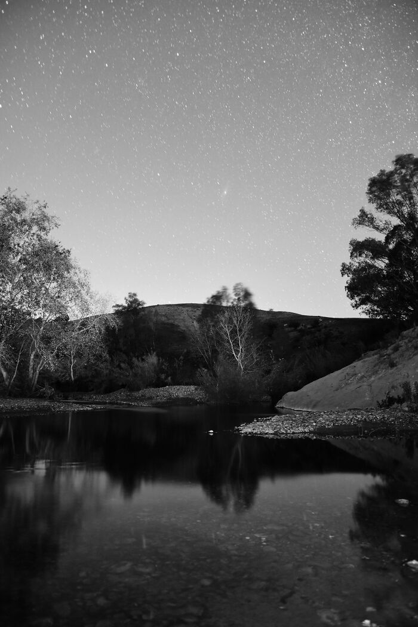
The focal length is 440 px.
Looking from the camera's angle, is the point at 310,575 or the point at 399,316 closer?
the point at 310,575

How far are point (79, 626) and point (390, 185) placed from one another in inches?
1185

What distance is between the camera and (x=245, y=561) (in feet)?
13.4

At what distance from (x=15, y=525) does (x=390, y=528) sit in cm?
435

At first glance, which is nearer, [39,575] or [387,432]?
[39,575]

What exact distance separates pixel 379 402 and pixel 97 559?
17903mm

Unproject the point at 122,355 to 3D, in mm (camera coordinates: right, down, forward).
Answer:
(-11322, 5446, 57750)

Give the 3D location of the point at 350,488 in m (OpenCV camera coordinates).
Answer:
(2.25, 2.80, 7.03)

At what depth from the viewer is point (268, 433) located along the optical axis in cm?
1458

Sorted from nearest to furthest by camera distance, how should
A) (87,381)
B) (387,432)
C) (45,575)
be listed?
(45,575)
(387,432)
(87,381)

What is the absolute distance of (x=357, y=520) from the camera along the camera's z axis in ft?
17.6

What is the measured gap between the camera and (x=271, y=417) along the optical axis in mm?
21094

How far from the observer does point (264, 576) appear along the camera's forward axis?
375 cm

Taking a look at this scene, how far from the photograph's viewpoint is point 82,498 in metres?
6.55

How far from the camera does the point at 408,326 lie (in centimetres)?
2962

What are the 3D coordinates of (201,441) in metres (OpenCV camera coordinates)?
(-0.23, 3.91, 13.44)

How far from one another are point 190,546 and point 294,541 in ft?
3.63

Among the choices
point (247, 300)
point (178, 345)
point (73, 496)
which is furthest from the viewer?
point (178, 345)

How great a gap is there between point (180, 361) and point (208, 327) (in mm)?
6488

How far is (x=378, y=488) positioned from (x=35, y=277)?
2633 centimetres

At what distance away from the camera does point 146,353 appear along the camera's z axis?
209 ft

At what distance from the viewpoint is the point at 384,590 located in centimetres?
348

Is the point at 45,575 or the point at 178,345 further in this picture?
the point at 178,345
